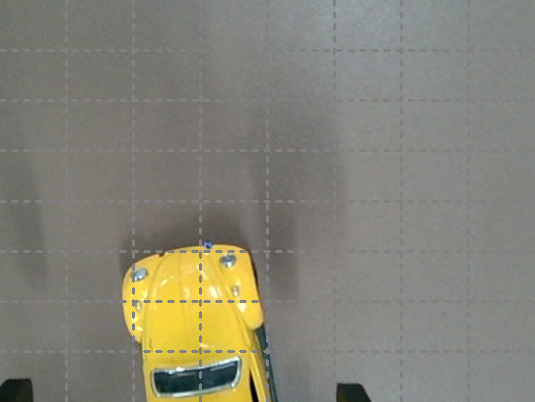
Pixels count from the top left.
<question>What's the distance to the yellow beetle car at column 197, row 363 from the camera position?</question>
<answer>6.4 in</answer>
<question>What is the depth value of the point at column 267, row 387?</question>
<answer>7.2 in</answer>
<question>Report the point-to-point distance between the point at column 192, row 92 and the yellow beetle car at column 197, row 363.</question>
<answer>3.7 in</answer>
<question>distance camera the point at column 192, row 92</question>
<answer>7.2 in</answer>
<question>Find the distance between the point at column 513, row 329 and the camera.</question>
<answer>7.7 in</answer>
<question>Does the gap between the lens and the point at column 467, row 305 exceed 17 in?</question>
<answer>no</answer>
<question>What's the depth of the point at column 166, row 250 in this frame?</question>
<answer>7.5 in</answer>
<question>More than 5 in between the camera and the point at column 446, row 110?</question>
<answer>yes</answer>
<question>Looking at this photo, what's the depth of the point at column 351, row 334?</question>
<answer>7.7 in</answer>
